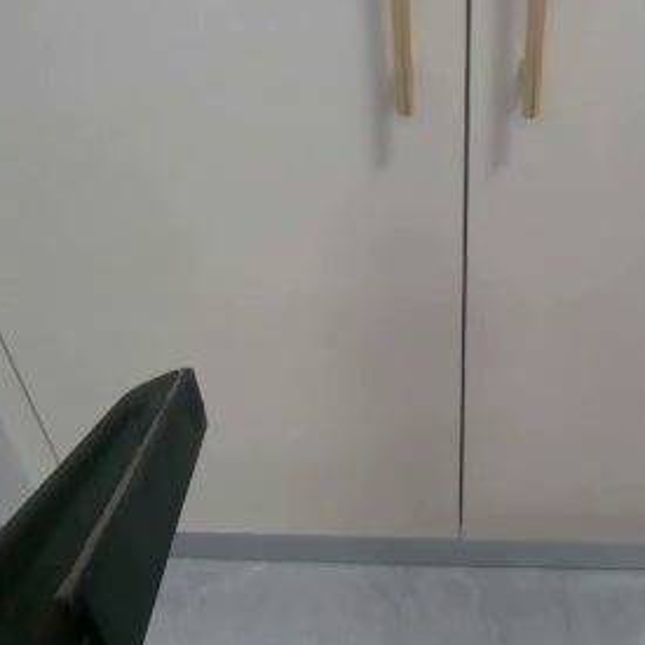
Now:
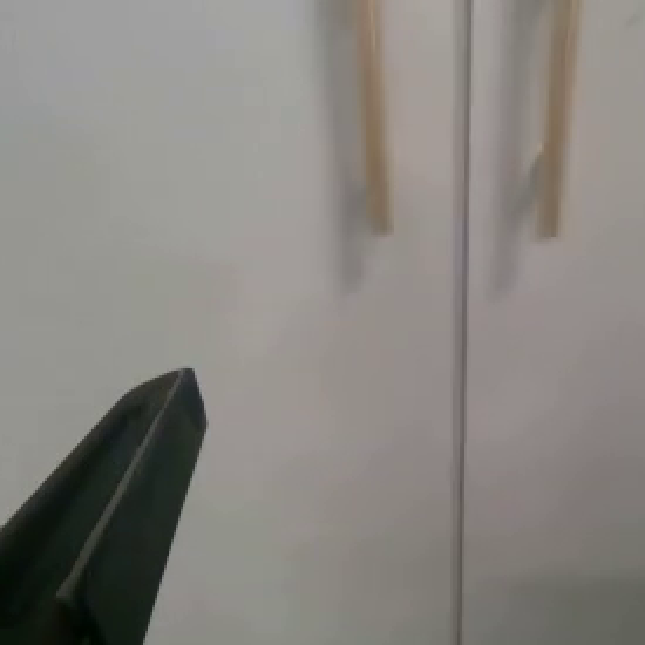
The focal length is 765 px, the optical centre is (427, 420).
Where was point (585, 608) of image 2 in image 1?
[564, 459]
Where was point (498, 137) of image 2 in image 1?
[492, 40]
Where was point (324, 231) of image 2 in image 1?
[364, 115]
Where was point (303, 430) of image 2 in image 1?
[341, 288]
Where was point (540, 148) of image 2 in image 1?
[522, 49]
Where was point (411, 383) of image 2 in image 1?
[426, 246]
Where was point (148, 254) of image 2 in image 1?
[231, 135]
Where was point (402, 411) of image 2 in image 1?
[418, 271]
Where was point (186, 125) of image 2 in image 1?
[266, 31]
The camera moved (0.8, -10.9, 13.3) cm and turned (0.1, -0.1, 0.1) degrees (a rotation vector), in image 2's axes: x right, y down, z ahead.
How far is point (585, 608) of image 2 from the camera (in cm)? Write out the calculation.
Same point in image 1: (564, 459)
Lens distortion: small
Without the rotation = (564, 459) rotated by (-0.1, 0.1, -0.1) degrees = (565, 460)
Parallax in y = 460 - 608 = -148 px
Pixels from centre = 460 - 420 = 40 px
Depth = (focal length * move down - pixels from centre * move ahead) / parallax = (765 * (-10.9) - 40 * 13.3) / (-148) = (-8338.5 - 532) / (-148) = -8870.5 / (-148) = 59.9 cm
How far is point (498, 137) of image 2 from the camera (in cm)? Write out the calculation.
Same point in image 1: (492, 40)
Lens distortion: small
Without the rotation = (492, 40) rotated by (-0.1, 0.1, -0.1) degrees = (493, 41)
Parallax in y = 41 - 137 = -96 px
Pixels from centre = 41 - 420 = -379 px
Depth = (focal length * move down - pixels from centre * move ahead) / parallax = (765 * (-10.9) - (-379) * 13.3) / (-96) = (-8338.5 - (-5040.7)) / (-96) = -3297.8 / (-96) = 34.4 cm
